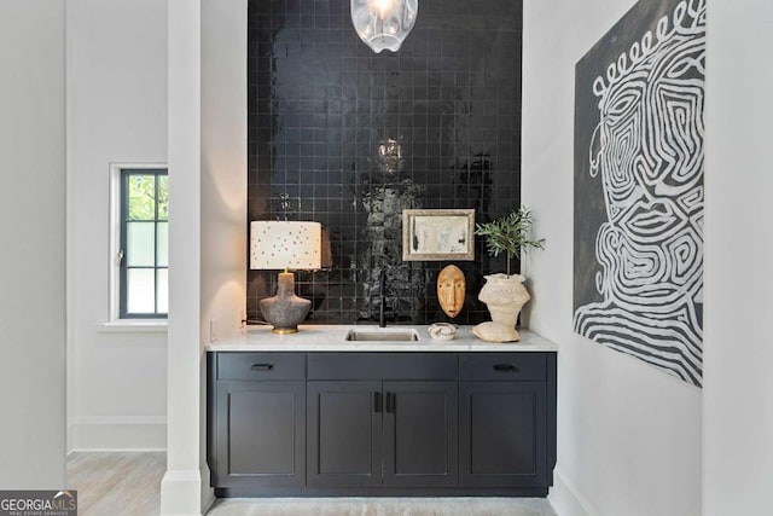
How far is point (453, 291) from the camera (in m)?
3.016
